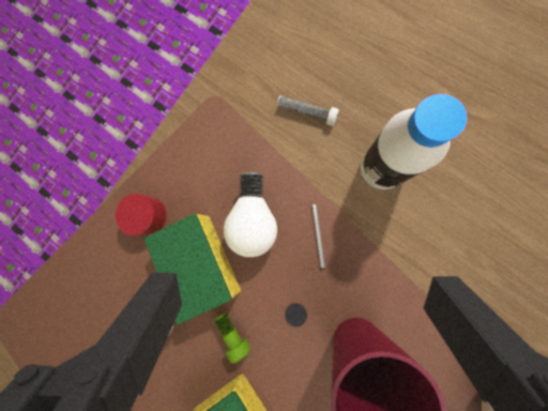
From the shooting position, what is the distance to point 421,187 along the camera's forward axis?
28.3 centimetres

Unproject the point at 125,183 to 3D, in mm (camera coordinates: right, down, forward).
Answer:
(-184, -27, 329)

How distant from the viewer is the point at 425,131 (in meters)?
0.165

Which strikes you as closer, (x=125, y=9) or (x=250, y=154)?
(x=250, y=154)

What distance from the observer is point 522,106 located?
0.912ft

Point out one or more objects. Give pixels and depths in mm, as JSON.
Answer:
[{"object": "bolt", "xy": [231, 339], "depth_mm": 273}, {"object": "bulb", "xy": [250, 219], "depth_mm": 250}, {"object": "bottle", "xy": [413, 141], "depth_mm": 181}, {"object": "cup", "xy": [378, 374], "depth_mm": 250}, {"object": "coin", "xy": [295, 315], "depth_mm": 284}, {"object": "sponge", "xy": [194, 264], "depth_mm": 266}]

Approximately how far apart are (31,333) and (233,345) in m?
0.262

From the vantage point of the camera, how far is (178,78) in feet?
3.699

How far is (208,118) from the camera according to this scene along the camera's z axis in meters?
0.323

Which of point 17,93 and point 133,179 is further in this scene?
point 17,93

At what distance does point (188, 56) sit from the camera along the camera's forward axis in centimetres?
113.2

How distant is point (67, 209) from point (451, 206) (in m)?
1.367

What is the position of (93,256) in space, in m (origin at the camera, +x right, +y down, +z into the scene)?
(-0.221, 0.062, 0.325)

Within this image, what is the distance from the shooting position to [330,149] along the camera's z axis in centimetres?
30.0

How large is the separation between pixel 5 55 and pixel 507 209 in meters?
1.946

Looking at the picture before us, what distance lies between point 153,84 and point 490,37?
1187mm

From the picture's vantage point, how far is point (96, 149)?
1.145m

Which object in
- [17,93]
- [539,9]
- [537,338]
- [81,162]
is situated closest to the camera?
[537,338]
